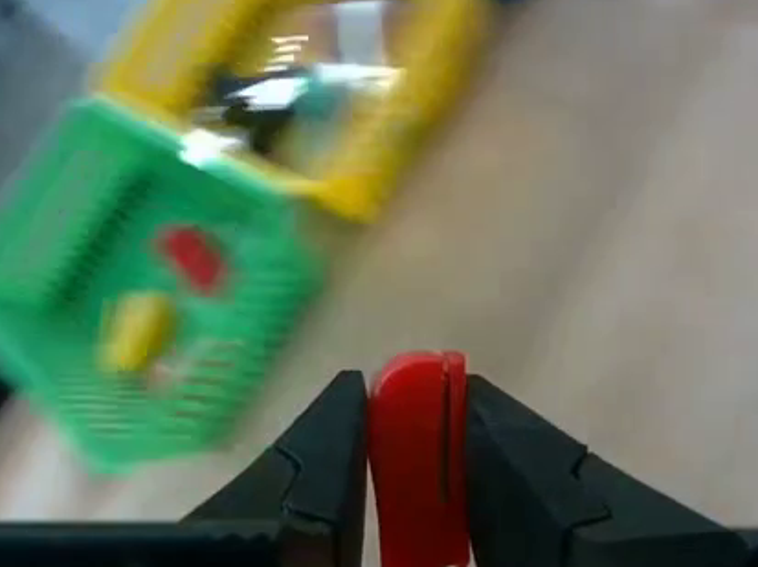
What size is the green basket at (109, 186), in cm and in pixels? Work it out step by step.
Physical size ≈ 11.5 cm
Edges: (50, 416), (218, 160)
Apparent size = √((218 - 50)² + (416 - 160)²) = 306 px
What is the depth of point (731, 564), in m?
0.04
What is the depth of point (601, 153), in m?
0.22
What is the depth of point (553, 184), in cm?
22.4
